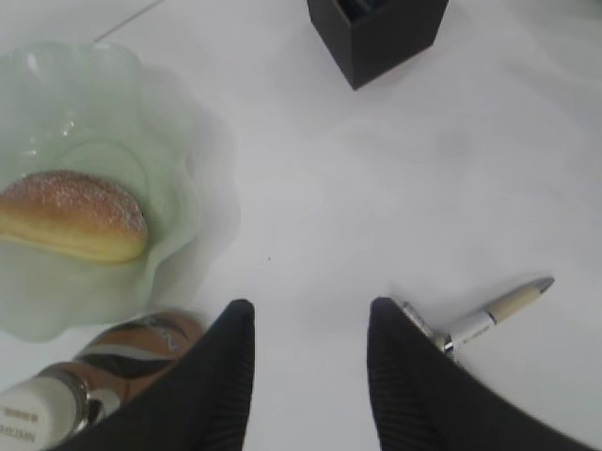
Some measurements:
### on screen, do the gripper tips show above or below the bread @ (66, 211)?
Below.

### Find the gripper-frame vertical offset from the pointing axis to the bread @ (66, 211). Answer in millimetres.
Down: 41 mm.

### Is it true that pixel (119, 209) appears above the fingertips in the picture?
Yes.

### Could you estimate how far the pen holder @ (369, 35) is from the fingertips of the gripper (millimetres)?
Approximately 217 mm.

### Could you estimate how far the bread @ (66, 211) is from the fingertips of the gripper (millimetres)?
Approximately 254 mm.

